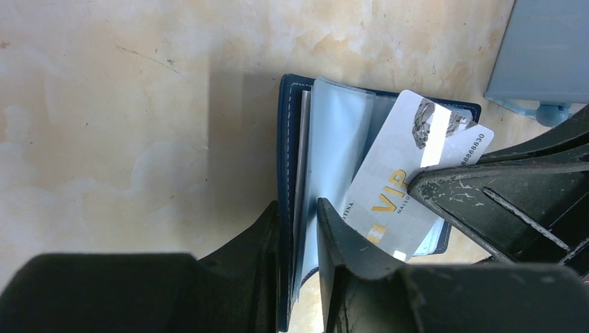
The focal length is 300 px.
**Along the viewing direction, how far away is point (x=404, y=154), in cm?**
Maybe 15.3 cm.

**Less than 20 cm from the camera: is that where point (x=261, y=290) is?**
yes

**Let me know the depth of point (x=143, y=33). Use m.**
It's 0.103 m away.

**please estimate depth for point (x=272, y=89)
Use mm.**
About 136 mm from the camera.

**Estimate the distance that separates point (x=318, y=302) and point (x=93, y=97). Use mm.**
Roughly 166 mm.

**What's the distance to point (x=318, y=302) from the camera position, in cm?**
The camera is 19.2 cm from point (x=318, y=302).

